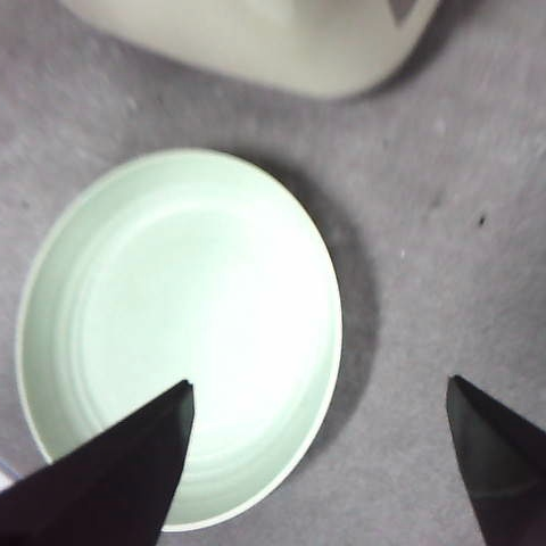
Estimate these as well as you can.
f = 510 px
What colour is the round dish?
Pale mint green.

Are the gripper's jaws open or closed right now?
They are open.

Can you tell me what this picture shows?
A pale green round dish sits on a grey surface between dark gripper fingers, with part of a beige object at the top edge.

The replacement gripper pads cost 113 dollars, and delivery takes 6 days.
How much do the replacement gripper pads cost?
The replacement gripper pads cost 113 dollars.

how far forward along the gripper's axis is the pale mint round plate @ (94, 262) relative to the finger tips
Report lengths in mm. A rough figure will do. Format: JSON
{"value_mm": 186}

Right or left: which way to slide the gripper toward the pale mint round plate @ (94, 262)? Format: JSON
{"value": "left"}

